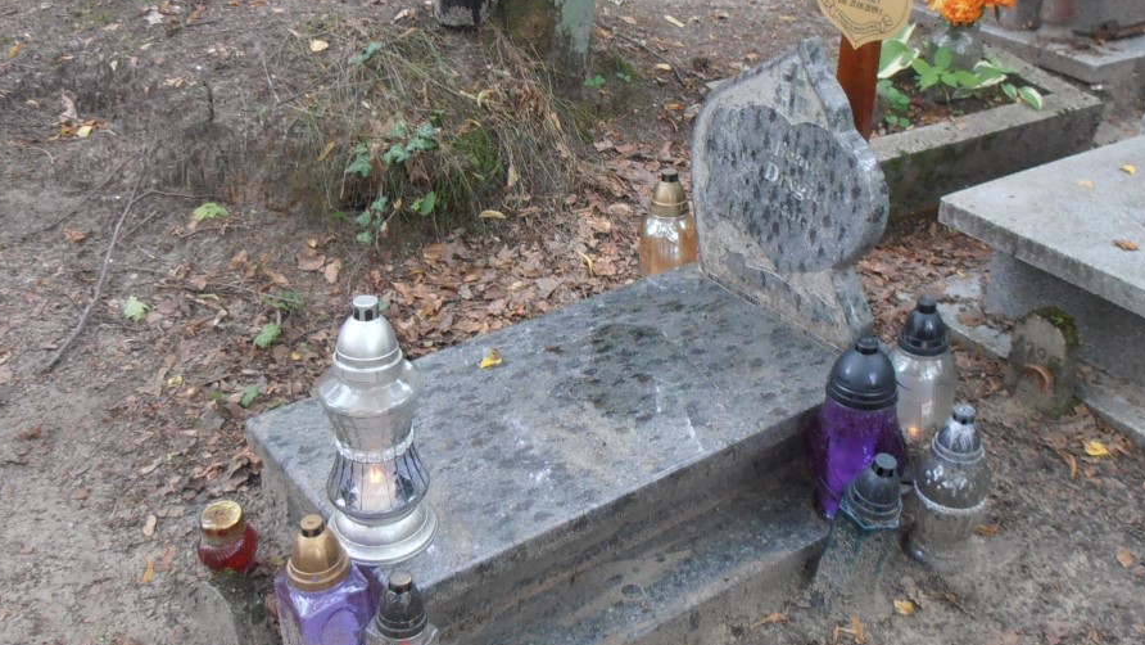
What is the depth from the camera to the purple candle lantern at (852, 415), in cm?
198.4
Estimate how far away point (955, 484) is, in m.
1.89
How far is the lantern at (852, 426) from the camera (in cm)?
198.4
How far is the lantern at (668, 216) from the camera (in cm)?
291.7
